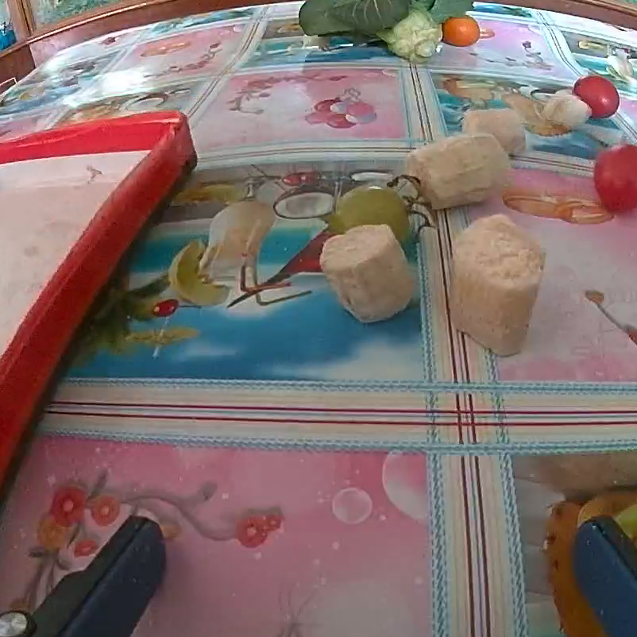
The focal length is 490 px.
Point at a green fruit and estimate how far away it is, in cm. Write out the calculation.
Position in the image: (372, 204)
Endpoints: (335, 206), (408, 215)
Span in pixels = √((408 - 335)² + (215 - 206)²) = 74 px
Real span ≈ 2.5 cm
Distance = focal length × real span / span in pixels = 490 × 2.5 / 74 = 16.6 cm
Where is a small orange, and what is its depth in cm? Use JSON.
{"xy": [461, 32], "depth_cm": 32.8}
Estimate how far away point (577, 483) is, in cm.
12.0
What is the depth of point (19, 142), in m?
0.20
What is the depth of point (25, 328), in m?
0.11
